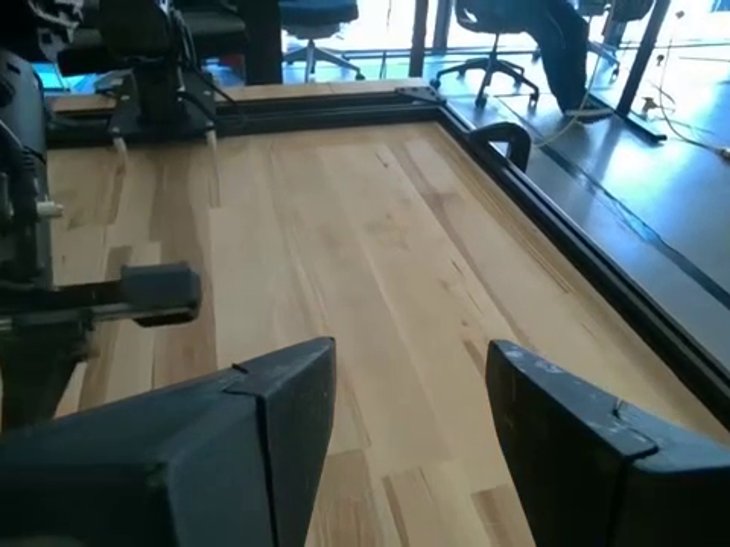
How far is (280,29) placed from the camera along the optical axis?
90.6 cm

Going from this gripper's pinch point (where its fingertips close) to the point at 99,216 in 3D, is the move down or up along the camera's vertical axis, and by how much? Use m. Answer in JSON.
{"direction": "up", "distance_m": 0.074}

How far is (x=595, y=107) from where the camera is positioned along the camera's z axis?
318.2 centimetres

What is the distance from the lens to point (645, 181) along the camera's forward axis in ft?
7.94

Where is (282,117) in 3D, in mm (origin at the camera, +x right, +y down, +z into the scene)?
(-109, -205, 649)

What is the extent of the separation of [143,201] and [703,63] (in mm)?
4750

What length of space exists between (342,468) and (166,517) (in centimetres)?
27.0

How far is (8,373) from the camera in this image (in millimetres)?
198

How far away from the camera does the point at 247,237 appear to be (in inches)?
18.38

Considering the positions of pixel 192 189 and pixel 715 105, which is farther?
pixel 715 105

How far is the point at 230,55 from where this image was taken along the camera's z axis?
0.90m

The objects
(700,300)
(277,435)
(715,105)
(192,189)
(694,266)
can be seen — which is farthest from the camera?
(715,105)

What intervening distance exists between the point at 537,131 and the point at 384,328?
2.83 m

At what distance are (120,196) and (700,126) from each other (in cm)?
340.5

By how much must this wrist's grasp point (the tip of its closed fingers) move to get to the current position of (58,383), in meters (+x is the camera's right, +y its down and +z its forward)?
(-0.144, 0.029, 0.104)

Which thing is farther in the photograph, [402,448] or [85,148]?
[85,148]

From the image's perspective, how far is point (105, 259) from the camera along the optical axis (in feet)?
1.42

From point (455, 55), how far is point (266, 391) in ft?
12.19

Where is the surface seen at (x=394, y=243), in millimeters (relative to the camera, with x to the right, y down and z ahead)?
(28, -28, 467)

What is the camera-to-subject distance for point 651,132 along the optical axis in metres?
2.83

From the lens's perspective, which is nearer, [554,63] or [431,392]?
[431,392]

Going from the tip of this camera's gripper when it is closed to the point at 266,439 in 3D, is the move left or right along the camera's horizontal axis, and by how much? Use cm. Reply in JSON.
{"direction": "left", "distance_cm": 2.5}

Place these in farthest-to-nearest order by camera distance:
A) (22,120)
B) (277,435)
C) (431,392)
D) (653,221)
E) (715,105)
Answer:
1. (715,105)
2. (653,221)
3. (431,392)
4. (22,120)
5. (277,435)

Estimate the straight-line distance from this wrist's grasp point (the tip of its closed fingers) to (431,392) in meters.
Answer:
0.24

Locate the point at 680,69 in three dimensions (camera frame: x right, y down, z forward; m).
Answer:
(2.424, -1.571, 3.718)

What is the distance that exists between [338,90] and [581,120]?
107.81 inches

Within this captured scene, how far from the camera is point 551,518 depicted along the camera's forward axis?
0.08 meters
